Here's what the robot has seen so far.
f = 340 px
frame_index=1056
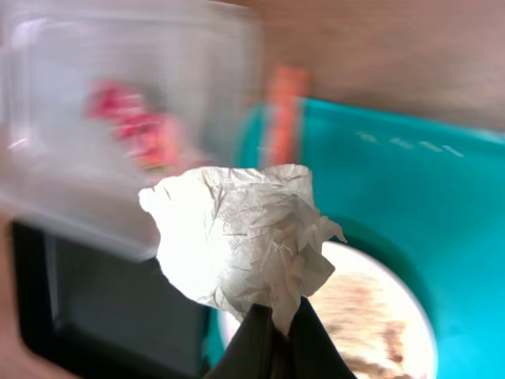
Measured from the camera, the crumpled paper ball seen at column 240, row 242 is 9.1 cm away.
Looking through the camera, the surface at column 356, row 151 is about 25.9 cm away.
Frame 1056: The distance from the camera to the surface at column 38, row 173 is 39.9 cm.
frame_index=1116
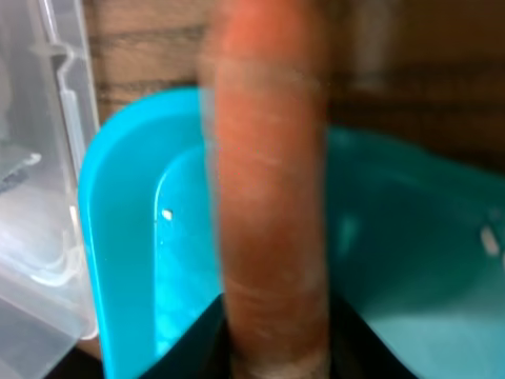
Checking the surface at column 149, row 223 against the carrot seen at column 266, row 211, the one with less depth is the carrot seen at column 266, row 211.
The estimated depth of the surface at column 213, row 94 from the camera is 7.1 cm.
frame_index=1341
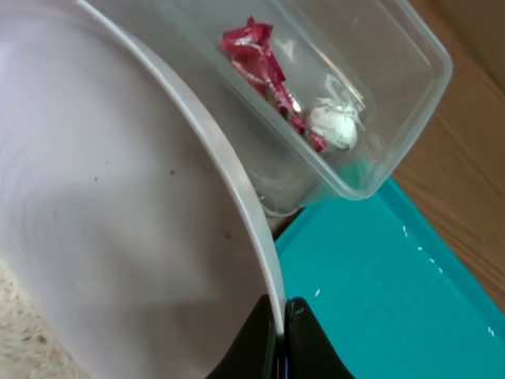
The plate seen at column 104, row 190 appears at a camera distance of 12.0 cm.
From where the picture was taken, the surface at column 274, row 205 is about 29.9 cm away.
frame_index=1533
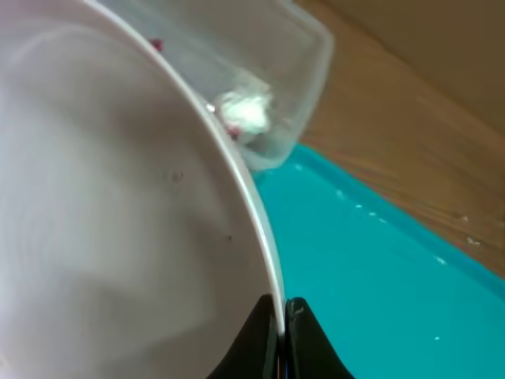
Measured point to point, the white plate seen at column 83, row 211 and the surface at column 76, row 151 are 2.2 cm apart.
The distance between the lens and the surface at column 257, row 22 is 34.4 cm.
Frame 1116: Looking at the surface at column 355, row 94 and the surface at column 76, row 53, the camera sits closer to the surface at column 355, row 94.
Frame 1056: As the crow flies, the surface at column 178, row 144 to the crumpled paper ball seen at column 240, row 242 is 25.5 cm.
